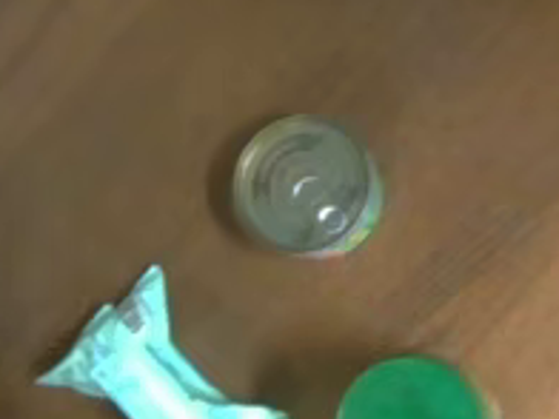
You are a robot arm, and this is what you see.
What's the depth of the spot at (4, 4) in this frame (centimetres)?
62.0 centimetres
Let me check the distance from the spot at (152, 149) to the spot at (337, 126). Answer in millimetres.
113 millimetres
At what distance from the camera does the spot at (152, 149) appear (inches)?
22.3 inches
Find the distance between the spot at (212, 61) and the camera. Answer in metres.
0.566 metres
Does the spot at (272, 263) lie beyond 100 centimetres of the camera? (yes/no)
no
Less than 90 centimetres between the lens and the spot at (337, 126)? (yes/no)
yes
